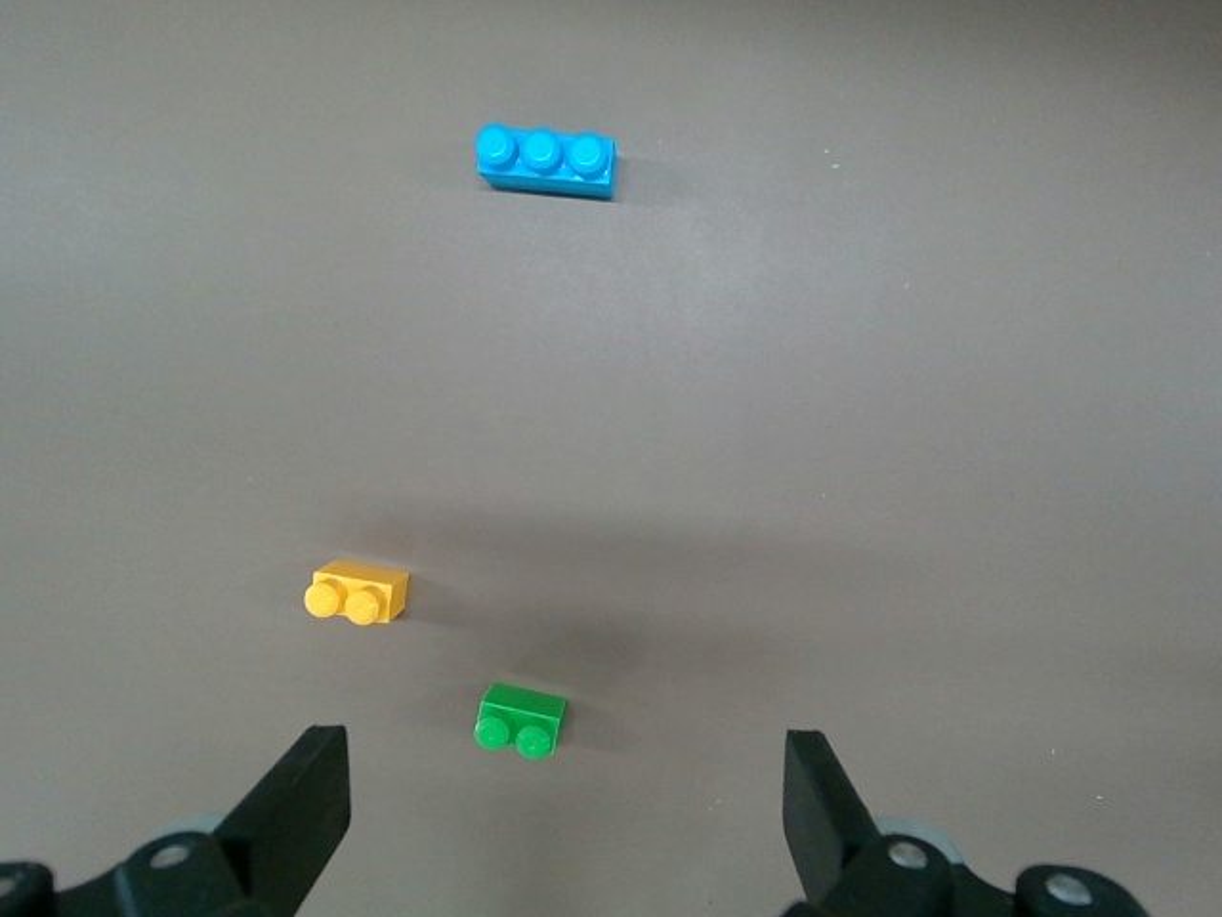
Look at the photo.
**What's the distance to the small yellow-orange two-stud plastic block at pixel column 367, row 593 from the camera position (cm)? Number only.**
55

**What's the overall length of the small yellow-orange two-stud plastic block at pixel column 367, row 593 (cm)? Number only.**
7

